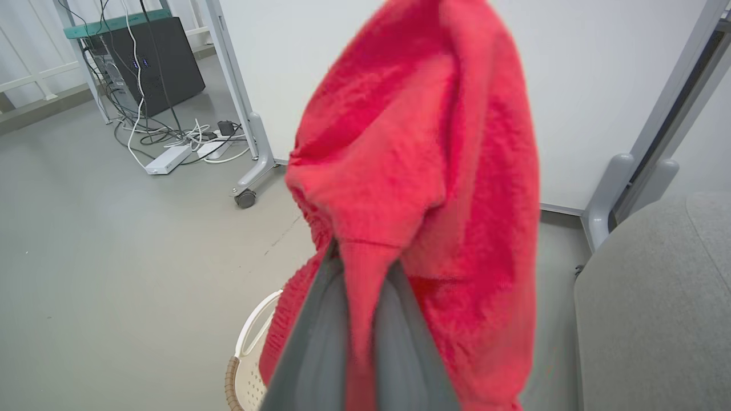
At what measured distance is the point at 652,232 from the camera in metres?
0.32

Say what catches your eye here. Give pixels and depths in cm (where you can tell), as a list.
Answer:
- dark box (165,63): 168.1 cm
- clothing (417,143)
- basket (245,357): 39.7 cm

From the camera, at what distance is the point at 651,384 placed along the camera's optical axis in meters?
0.24

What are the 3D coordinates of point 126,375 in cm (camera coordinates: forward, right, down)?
(51.3, -45.9, 33.6)

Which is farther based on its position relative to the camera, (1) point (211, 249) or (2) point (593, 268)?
(1) point (211, 249)

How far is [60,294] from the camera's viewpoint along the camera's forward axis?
671mm

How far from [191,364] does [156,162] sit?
0.92 m

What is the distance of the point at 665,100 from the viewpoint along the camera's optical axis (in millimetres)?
471

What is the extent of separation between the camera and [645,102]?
48.5cm

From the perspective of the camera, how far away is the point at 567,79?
0.51 m

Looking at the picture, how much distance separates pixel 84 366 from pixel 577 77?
1.12m

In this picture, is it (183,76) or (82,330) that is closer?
(82,330)

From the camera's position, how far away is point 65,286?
691 millimetres

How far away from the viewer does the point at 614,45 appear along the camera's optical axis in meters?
0.46

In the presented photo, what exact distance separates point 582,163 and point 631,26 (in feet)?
0.88

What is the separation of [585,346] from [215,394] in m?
0.60

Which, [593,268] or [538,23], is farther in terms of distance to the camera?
[538,23]

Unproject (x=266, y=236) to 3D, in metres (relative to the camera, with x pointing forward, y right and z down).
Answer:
(0.783, -0.271, 0.092)
